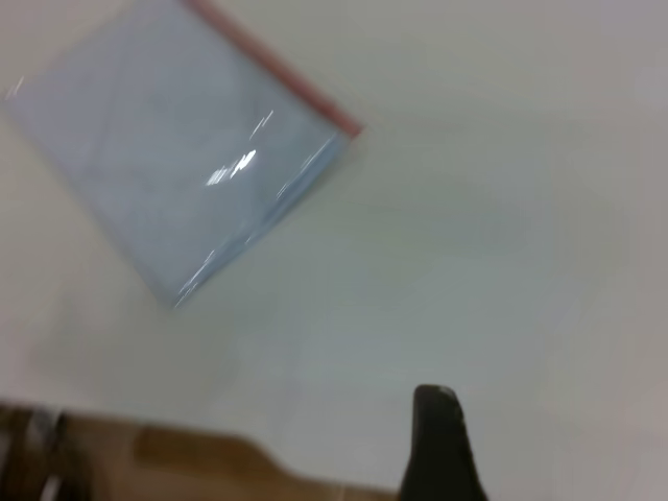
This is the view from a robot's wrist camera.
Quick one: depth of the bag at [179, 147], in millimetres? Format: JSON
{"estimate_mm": 609}

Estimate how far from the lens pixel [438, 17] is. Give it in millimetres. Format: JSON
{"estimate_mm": 623}

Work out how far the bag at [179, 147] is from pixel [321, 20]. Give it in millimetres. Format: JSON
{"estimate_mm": 193}

